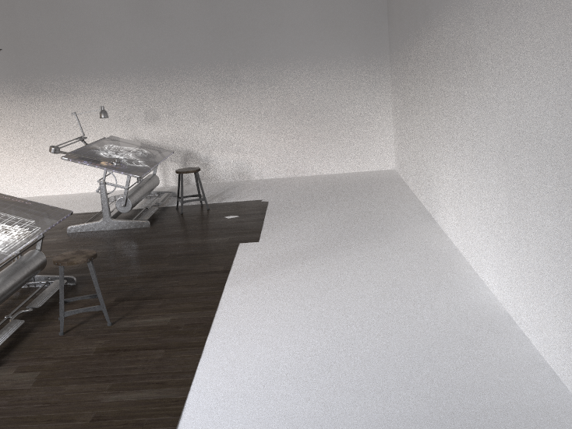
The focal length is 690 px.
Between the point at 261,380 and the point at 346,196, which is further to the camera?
the point at 346,196

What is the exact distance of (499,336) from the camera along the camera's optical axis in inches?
170

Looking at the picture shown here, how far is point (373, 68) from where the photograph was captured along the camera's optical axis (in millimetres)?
10065

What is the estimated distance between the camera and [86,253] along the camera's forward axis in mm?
5028

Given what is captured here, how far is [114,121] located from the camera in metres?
10.3

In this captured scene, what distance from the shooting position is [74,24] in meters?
10.0

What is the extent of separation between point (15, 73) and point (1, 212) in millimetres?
5412

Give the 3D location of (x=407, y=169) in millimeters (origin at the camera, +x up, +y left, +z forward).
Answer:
(589, -1585, 8990)

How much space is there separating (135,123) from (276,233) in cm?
413

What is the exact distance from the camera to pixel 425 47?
277 inches

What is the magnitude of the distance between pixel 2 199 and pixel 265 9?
537 cm

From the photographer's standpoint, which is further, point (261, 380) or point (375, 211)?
point (375, 211)

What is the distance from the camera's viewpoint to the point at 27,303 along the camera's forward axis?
5.64m

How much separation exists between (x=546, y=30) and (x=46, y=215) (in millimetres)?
4139

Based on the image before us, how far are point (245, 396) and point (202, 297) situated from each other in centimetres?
172

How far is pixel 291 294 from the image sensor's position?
535cm

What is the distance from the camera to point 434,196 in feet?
23.5

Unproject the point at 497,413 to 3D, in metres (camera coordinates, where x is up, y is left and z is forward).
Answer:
(-0.98, -1.04, 3.44)

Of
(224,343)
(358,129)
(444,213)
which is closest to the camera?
(224,343)

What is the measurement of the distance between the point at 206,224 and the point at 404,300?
3.36 m

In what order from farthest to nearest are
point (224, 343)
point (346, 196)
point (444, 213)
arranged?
point (346, 196)
point (444, 213)
point (224, 343)

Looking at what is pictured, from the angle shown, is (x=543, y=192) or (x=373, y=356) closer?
(x=543, y=192)

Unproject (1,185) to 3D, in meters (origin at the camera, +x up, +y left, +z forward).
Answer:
(0.45, 4.40, 10.61)
